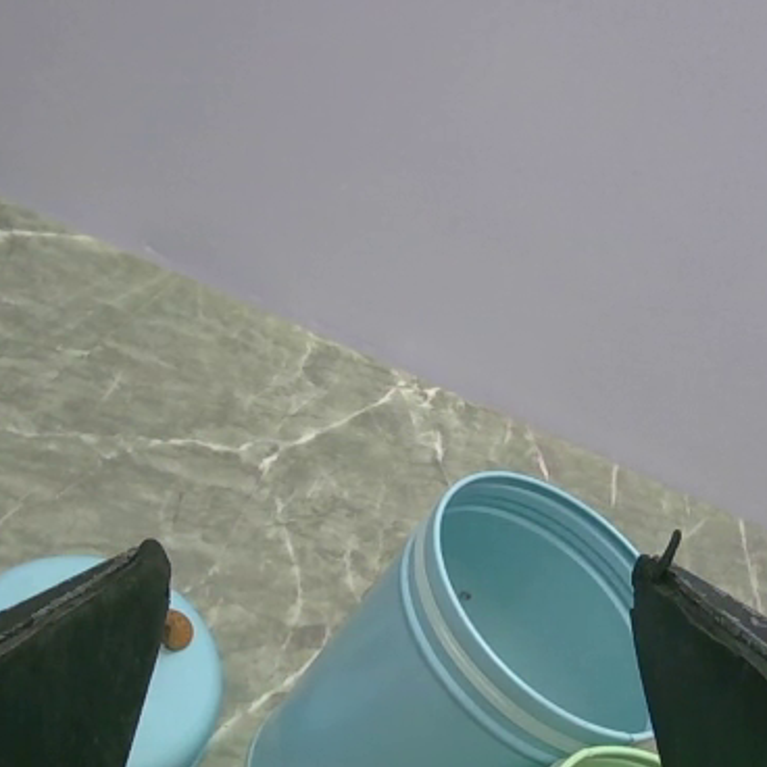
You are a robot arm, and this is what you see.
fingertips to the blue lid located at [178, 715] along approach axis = 5 cm
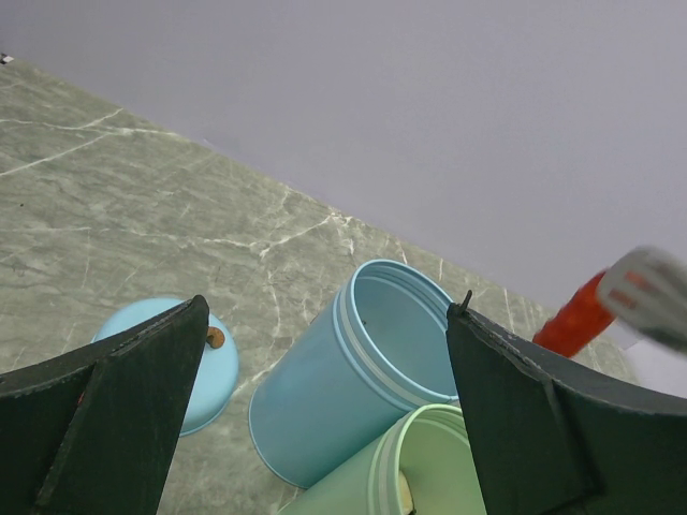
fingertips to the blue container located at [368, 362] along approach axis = 3 cm
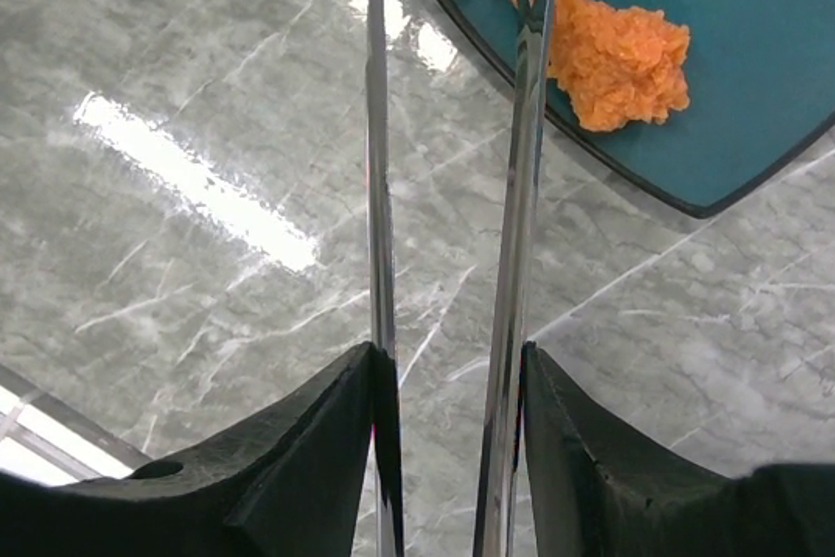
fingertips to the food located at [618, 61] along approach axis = 10 cm
